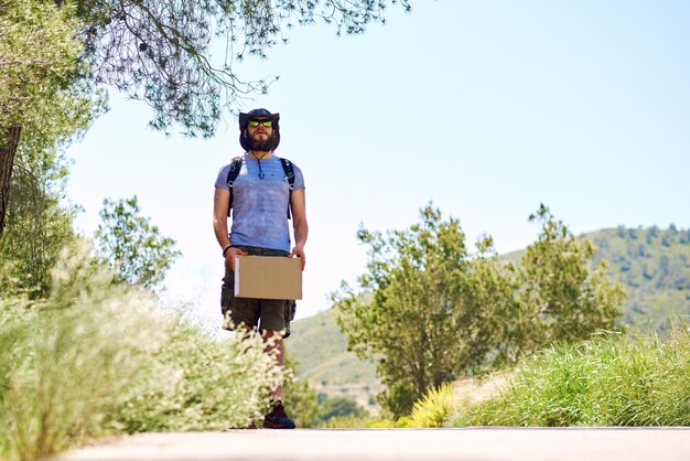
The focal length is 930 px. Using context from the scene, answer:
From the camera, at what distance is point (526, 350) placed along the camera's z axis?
2444 centimetres

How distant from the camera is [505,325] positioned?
2459cm

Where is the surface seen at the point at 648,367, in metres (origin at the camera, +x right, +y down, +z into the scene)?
(2.77, 1.25, 8.48)

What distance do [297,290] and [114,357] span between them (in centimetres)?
248

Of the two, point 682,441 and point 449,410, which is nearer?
point 682,441

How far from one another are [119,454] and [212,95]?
29.4 feet

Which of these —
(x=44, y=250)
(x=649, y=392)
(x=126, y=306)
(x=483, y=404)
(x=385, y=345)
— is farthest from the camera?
(x=385, y=345)

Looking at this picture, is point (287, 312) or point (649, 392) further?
point (649, 392)

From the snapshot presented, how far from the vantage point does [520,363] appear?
1128 cm

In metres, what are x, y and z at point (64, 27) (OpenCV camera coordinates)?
(-2.55, -1.85, 8.45)

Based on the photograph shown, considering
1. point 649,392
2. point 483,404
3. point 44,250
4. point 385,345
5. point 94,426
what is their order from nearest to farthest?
point 94,426 < point 649,392 < point 483,404 < point 44,250 < point 385,345

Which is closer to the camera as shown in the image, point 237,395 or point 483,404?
point 237,395

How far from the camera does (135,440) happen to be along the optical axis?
379 centimetres

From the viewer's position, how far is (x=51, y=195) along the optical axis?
659 inches

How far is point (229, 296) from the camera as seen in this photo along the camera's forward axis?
21.8 ft

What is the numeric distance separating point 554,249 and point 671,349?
17.7 meters

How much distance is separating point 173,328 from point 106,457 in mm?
2737

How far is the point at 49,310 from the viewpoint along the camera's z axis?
15.3 feet

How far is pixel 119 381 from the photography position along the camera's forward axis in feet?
13.4

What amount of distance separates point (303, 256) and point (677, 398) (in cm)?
363

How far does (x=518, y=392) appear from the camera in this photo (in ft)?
33.1

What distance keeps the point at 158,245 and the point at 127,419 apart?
18.3 metres

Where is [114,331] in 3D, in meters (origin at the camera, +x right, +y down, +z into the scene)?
(-1.03, 0.45, 4.16)
